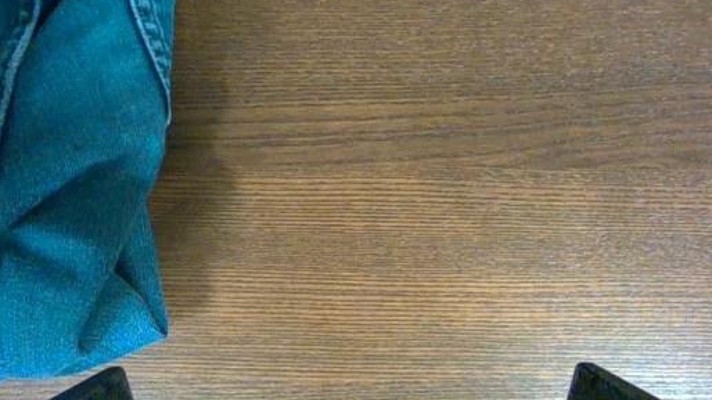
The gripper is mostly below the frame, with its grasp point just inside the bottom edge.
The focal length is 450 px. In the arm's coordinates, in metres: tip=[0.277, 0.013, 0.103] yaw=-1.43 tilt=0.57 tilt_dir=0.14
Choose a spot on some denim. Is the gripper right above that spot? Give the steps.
Denim: at (38, 305)
Where the gripper would land: (351, 330)
Gap right in the image: about -0.108 m
Gap up in the image: about 0.013 m
Image right, in the arm's axes = (cos(yaw), sin(yaw)) = (cos(-1.43), sin(-1.43)) = (0.140, -0.990)
Image up, in the arm's axes = (-sin(yaw), cos(yaw)) = (0.990, 0.140)
Move = gap right * image right + gap up * image up = -0.108 * (0.140, -0.990) + 0.013 * (0.990, 0.140) = (-0.002, 0.109) m
New position = tip + move = (0.277, 0.013) + (-0.002, 0.109) = (0.275, 0.122) m
Distance to move = sqrt((-0.002)^2 + 0.109^2) = 0.109 m
Lined up (within 0.02 m)? 0.109 >= 0.02, so no
